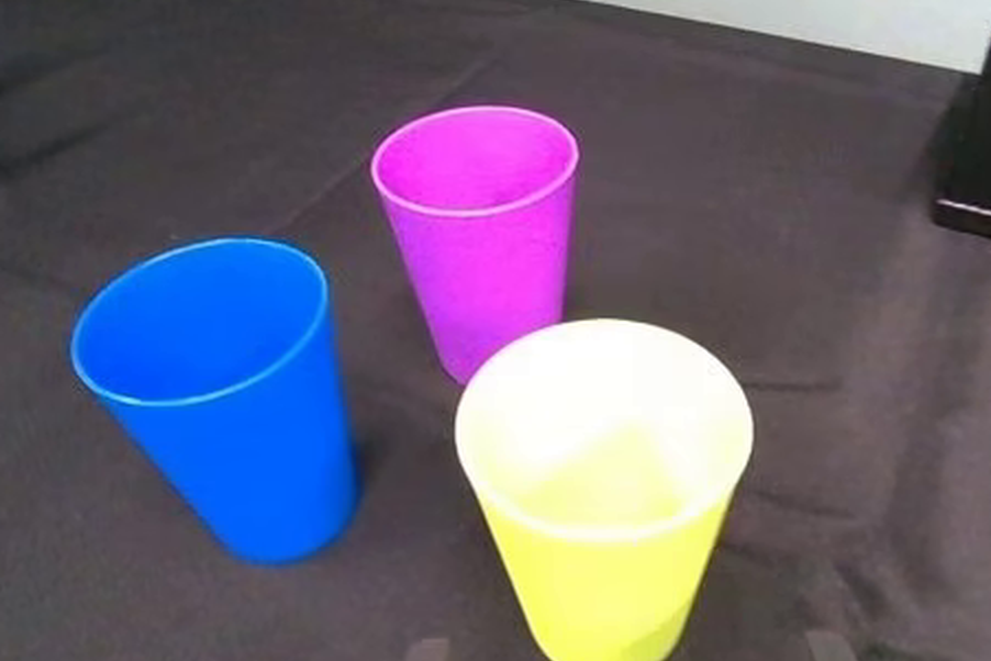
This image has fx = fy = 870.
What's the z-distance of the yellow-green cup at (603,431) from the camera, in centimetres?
The yellow-green cup at (603,431) appears at a camera distance of 22.5 centimetres.
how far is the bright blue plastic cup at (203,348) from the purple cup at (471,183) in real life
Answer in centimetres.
The segment joining the purple cup at (471,183) and the bright blue plastic cup at (203,348) has a length of 10.9 centimetres.
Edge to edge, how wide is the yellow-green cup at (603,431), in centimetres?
The real-world width of the yellow-green cup at (603,431) is close to 5.8 centimetres.
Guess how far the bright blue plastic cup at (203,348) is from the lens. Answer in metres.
The distance from the camera to the bright blue plastic cup at (203,348) is 0.257 metres.
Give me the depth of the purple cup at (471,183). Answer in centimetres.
The distance from the camera to the purple cup at (471,183) is 30.9 centimetres.
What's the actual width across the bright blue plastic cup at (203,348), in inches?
The true width of the bright blue plastic cup at (203,348) is 2.2 inches.
